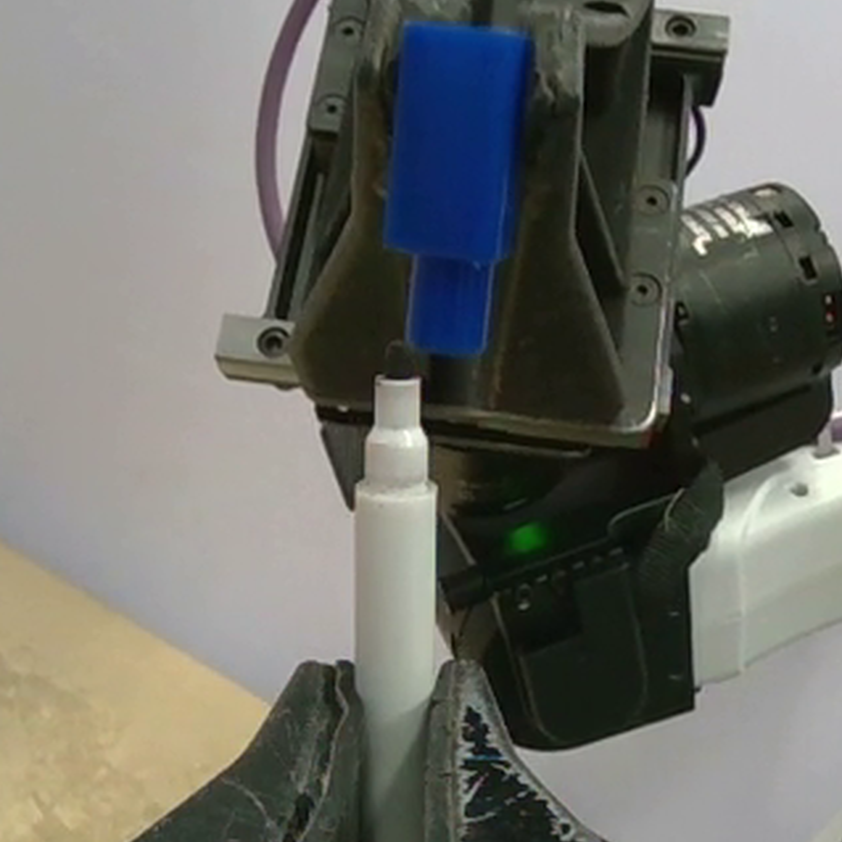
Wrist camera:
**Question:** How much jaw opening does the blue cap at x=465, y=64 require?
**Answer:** 13 mm

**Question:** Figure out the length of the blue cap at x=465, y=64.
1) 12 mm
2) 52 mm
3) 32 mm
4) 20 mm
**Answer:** 3) 32 mm

